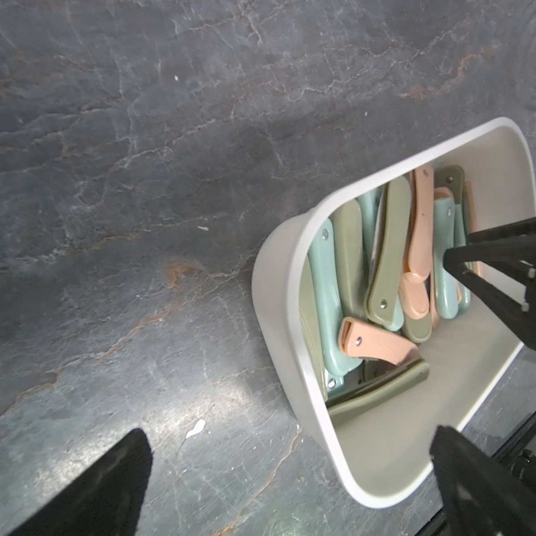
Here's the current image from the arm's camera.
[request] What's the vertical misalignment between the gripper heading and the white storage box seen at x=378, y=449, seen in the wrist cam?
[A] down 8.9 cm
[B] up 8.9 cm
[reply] A
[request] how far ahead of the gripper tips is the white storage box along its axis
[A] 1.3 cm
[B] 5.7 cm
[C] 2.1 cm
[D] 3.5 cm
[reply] B
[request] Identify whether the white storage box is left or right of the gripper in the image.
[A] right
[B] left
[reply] A
